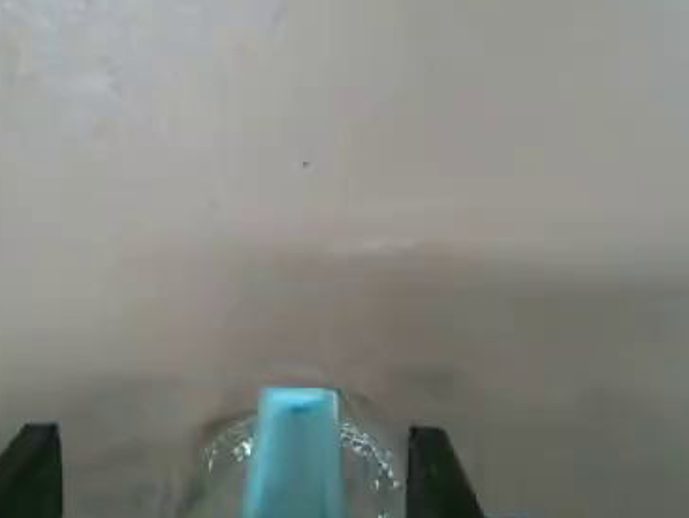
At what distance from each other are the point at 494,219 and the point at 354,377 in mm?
72

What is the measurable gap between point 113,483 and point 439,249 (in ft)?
0.47

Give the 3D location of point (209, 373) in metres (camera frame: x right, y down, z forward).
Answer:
(-0.048, 0.040, 0.256)

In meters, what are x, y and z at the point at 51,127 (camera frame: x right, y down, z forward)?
(-0.101, -0.045, 0.241)

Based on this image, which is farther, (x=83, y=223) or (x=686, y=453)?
(x=686, y=453)

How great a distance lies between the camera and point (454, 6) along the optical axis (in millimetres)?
241

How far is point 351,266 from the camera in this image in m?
0.25

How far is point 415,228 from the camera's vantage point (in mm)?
251

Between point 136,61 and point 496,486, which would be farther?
point 496,486

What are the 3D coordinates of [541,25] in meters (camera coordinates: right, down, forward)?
(0.064, -0.077, 0.243)

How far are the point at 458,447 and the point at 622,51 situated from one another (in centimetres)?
14.5

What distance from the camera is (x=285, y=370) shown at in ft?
0.84

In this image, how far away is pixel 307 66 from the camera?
0.24 meters

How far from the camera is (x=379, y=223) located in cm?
25.0

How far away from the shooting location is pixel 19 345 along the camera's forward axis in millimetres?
252

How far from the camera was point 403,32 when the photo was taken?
24.1cm

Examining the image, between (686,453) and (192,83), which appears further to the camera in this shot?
(686,453)

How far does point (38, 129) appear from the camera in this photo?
24.1 cm

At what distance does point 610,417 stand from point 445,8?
0.15m

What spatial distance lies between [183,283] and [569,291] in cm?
13.2
